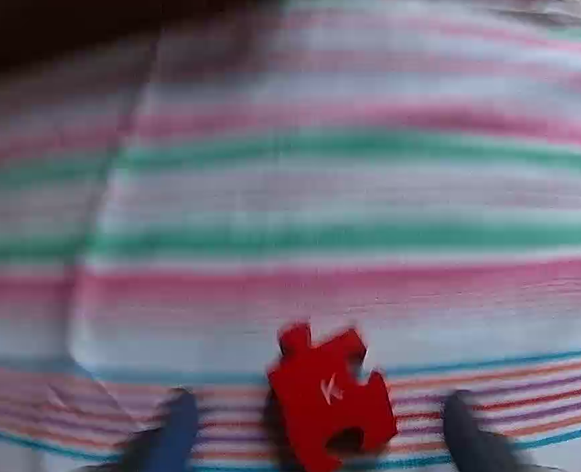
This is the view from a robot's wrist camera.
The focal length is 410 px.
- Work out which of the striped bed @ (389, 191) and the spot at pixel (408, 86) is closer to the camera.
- The striped bed @ (389, 191)
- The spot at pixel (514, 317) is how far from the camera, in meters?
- 0.136 meters
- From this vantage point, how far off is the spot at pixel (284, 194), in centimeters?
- 17.4 centimeters
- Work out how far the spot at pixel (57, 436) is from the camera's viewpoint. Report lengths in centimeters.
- 12.7 centimeters
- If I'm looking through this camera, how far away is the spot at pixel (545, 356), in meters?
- 0.127 meters
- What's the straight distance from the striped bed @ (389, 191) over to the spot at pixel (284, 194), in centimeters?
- 4.4 centimeters
